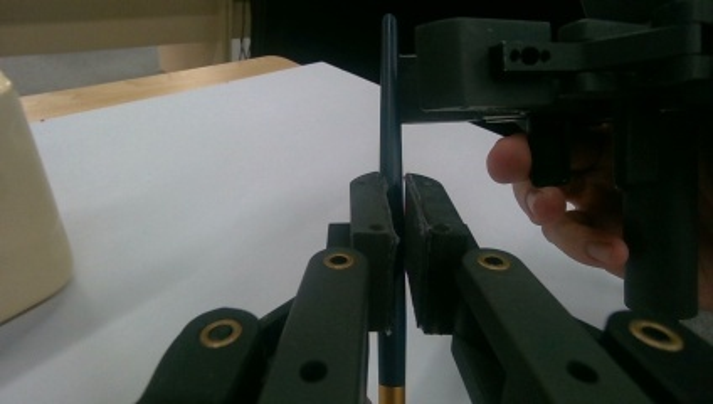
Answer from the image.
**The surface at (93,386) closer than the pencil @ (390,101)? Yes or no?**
no

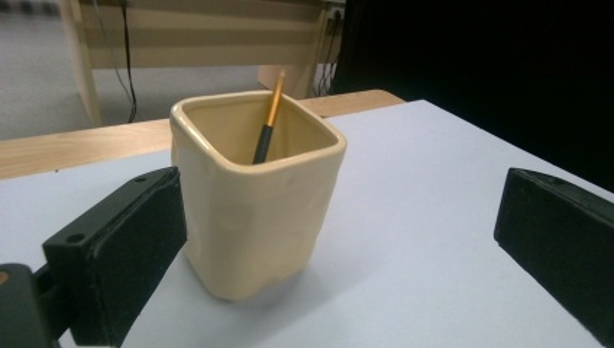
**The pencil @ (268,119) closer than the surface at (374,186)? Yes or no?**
yes

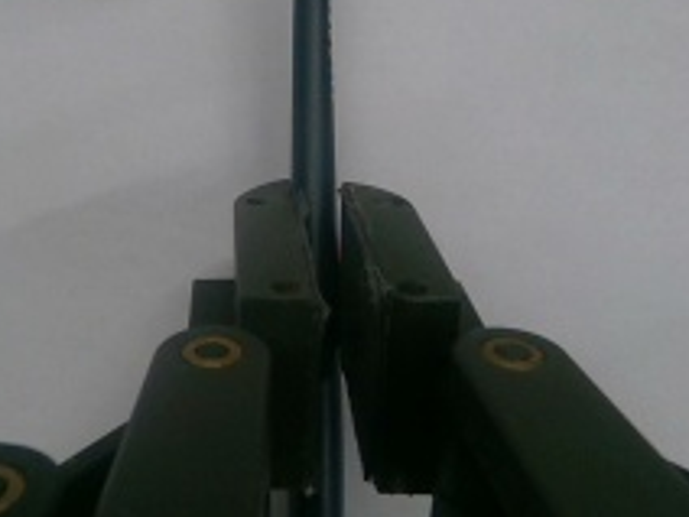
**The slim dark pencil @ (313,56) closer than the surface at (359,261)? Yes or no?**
no

